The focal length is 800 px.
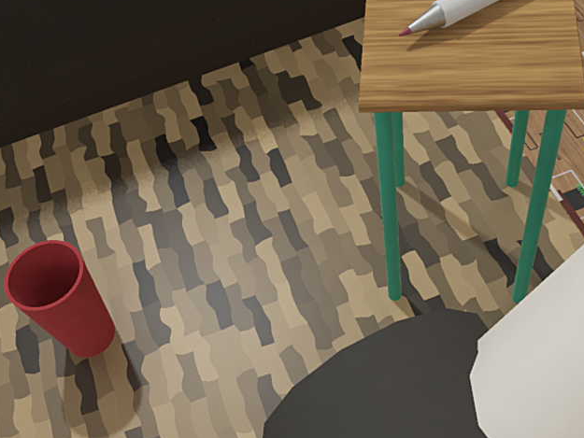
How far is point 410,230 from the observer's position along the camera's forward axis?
2.514ft

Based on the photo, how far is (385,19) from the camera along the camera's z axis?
21.12 inches

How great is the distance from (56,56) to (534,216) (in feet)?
2.037

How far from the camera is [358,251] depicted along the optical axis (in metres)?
0.761

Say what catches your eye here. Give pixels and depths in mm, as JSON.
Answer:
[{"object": "cup", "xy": [49, 283], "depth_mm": 710}]

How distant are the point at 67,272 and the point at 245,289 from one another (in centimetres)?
16.2

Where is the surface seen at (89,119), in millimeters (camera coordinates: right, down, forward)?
(-230, -113, 907)

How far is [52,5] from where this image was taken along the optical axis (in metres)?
0.905

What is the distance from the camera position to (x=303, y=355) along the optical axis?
2.326 ft

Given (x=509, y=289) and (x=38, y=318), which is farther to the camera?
(x=509, y=289)

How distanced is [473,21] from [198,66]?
58.3cm

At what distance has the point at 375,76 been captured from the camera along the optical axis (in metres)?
0.509

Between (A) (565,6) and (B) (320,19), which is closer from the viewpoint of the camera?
(A) (565,6)

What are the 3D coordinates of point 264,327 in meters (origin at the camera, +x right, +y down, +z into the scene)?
(-0.025, 0.099, 0.730)

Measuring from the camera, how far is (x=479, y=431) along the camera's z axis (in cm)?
23.7

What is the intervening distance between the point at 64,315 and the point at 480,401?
0.482 m

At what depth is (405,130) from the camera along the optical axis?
835 millimetres

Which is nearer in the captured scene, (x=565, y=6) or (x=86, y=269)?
(x=565, y=6)
